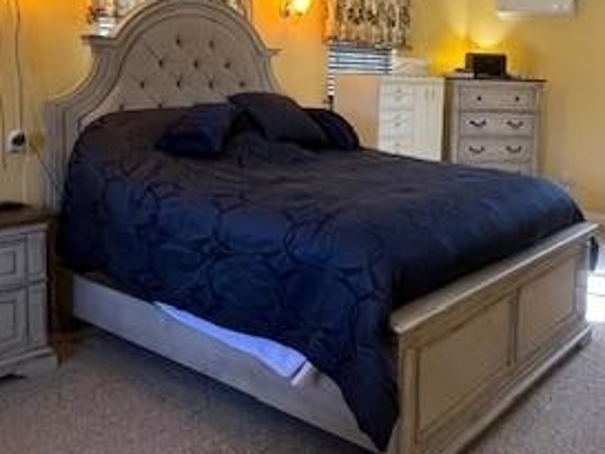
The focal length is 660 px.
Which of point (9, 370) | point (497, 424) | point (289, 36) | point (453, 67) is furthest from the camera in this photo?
point (453, 67)

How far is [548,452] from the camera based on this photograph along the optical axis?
94.4 inches

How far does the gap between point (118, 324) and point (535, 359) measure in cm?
185

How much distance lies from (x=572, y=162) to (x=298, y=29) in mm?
2979

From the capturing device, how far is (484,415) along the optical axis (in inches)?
98.2

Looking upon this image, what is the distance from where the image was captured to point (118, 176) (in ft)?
10.1

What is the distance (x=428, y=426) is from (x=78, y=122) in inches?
91.2

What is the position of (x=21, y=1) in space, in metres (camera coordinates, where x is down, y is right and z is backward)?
(-1.10, -1.32, -3.33)

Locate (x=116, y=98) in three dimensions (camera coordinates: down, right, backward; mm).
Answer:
(-690, -943, -3619)

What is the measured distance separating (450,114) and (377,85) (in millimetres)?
883

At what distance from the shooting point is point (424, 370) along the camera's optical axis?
215 centimetres

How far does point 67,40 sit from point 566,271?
2725 millimetres

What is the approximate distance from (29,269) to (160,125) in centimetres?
92

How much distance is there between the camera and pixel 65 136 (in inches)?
137

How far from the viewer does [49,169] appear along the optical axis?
3.50 m

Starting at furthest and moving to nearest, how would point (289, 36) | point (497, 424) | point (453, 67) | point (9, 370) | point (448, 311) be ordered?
point (453, 67), point (289, 36), point (9, 370), point (497, 424), point (448, 311)

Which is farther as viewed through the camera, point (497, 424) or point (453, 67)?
point (453, 67)

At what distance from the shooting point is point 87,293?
3.39 metres

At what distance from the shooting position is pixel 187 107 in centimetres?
385

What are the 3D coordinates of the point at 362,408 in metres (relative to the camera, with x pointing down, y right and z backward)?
(0.52, 0.19, -2.04)

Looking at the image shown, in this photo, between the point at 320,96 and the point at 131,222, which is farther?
the point at 320,96

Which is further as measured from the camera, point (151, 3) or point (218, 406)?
point (151, 3)

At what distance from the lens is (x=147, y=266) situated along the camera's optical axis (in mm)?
2821
